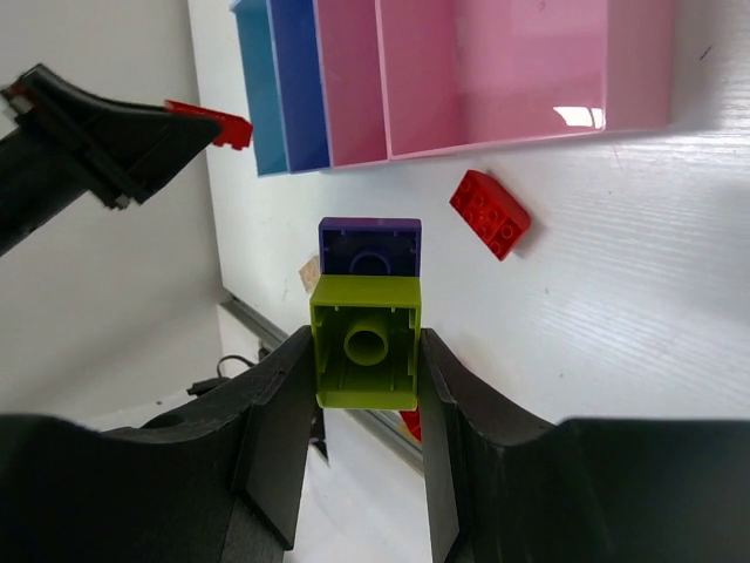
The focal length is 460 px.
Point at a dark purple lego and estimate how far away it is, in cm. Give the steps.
Position in the image: (358, 245)
Edges: (319, 245), (420, 248)
Apparent size = √((420 - 319)² + (248 - 245)²) = 101 px
Actual size ≈ 3.2 cm
Distance from the camera = focal length × actual size / apparent size = 460 × 3.2 / 101 = 14.6 cm
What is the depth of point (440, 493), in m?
0.081
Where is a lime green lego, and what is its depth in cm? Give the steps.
Position in the image: (366, 316)
Edges: (363, 408), (366, 277)
Apparent size = √((366 - 363)² + (408 - 277)²) = 131 px
Actual size ≈ 4.0 cm
Distance from the camera = focal length × actual size / apparent size = 460 × 4.0 / 131 = 14.0 cm
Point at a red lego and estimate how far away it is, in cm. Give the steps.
Position in the image: (483, 202)
Edges: (472, 227), (508, 193)
Apparent size = √((508 - 472)² + (227 - 193)²) = 50 px
Actual size ≈ 3.4 cm
Distance from the camera = focal length × actual size / apparent size = 460 × 3.4 / 50 = 31.3 cm
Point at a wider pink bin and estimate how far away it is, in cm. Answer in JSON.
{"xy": [481, 73], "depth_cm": 32.1}
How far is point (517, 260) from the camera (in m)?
0.336
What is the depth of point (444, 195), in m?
0.378
